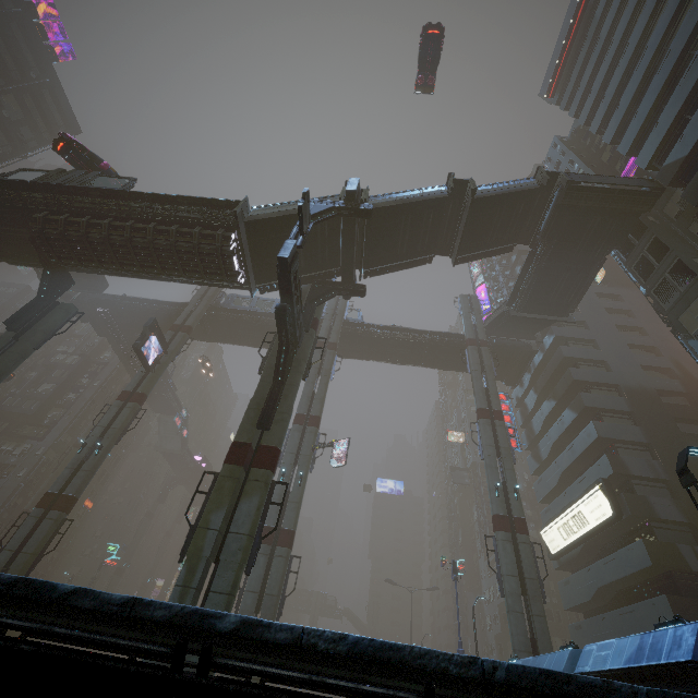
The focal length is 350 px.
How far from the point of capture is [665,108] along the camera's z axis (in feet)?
72.2

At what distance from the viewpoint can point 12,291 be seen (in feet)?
227

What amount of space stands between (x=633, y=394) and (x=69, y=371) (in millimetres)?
73333

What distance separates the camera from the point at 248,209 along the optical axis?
19.8 meters

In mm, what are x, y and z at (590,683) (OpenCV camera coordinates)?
(1607, 2224, 2322)

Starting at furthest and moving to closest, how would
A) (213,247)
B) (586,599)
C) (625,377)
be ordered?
(625,377), (586,599), (213,247)

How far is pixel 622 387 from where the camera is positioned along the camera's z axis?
103ft

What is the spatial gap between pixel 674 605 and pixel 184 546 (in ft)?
87.6

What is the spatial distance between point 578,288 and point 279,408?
26.6 m

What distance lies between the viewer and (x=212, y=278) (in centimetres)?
2081

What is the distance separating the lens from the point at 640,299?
41.2m

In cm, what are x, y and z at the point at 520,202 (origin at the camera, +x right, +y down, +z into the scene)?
(1204, -1028, 2445)

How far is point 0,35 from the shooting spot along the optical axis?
3825cm

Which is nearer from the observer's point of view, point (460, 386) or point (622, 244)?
point (622, 244)

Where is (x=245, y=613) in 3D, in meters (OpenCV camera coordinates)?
(-5.86, 15.03, 19.83)

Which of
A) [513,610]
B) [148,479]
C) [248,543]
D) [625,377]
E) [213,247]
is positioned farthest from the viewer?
[148,479]

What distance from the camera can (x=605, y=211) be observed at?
24.5 m

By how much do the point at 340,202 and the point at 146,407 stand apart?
2543 inches

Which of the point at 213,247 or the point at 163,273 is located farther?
the point at 163,273

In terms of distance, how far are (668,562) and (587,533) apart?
5669mm

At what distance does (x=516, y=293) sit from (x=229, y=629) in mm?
33192

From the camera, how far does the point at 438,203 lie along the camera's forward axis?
74.5 feet

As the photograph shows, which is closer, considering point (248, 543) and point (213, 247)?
point (248, 543)
